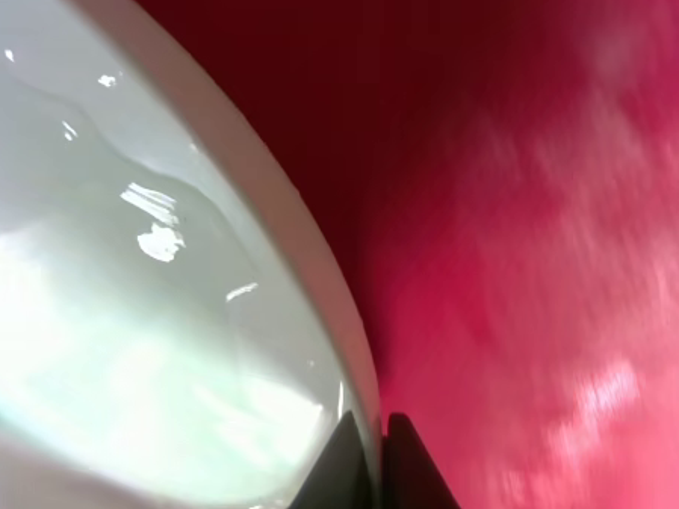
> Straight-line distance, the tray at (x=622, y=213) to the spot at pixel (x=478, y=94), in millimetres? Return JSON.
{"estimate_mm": 28}
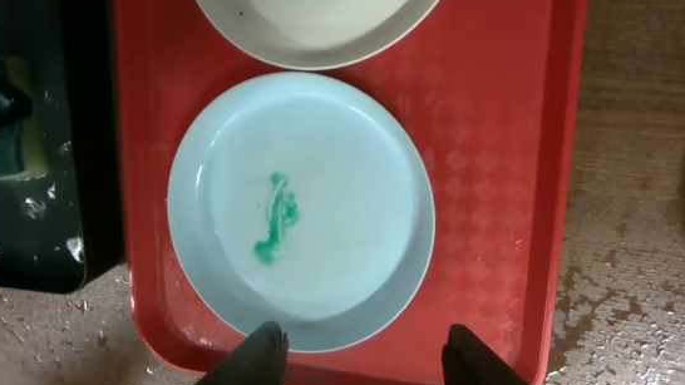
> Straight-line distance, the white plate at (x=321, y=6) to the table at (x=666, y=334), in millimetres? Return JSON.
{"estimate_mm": 299}
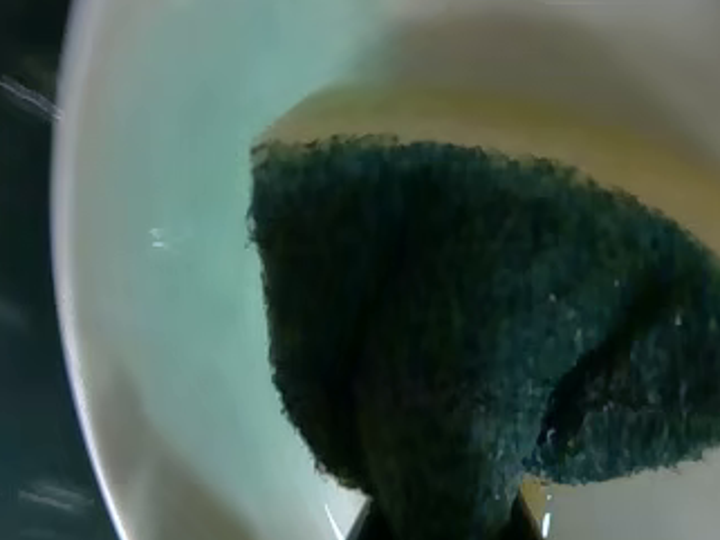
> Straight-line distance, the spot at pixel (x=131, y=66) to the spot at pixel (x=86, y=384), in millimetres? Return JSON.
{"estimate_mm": 45}
